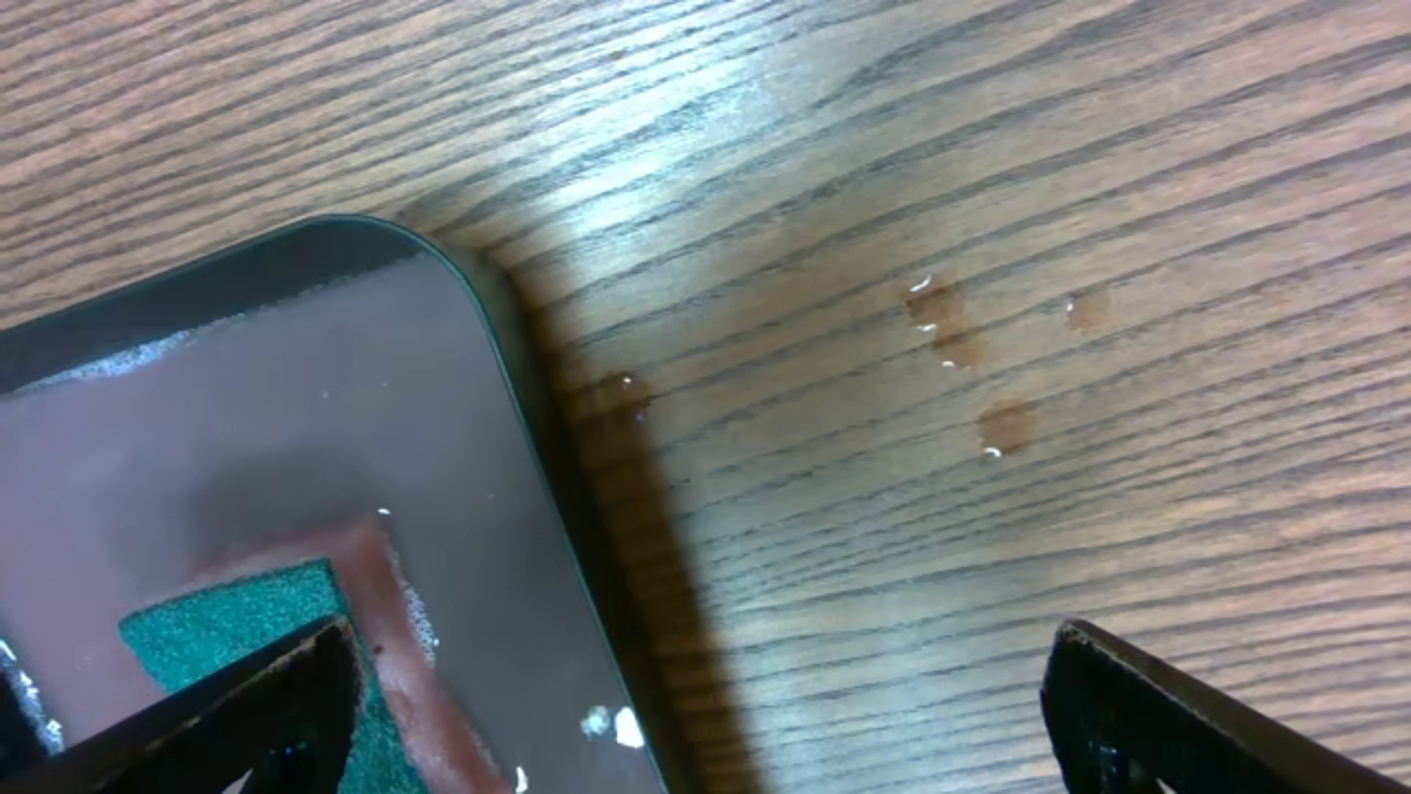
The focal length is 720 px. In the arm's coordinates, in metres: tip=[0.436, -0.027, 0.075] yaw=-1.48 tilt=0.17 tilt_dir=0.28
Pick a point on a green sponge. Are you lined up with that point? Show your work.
Green sponge: at (203, 629)
Going straight down, the gripper lands at: (711, 454)
Error right in the picture ≈ -0.130 m
Error up in the picture ≈ -0.047 m
Picture right, in the arm's axes = (cos(yaw), sin(yaw)) = (cos(-1.48), sin(-1.48)) = (0.091, -0.996)
Picture up, in the arm's axes = (-sin(yaw), cos(yaw)) = (0.996, 0.091)
Move = error right × picture right + error up × picture up = -0.130 × (0.091, -0.996) + (-0.047) × (0.996, 0.091) = (-0.059, 0.125) m
Target = tip + move = (0.436, -0.027) + (-0.059, 0.125) = (0.377, 0.098) m
Distance to move = √((-0.059)² + 0.125²) = 0.138 m
Lined up (within 0.02 m)? 0.138 ≥ 0.02, so no
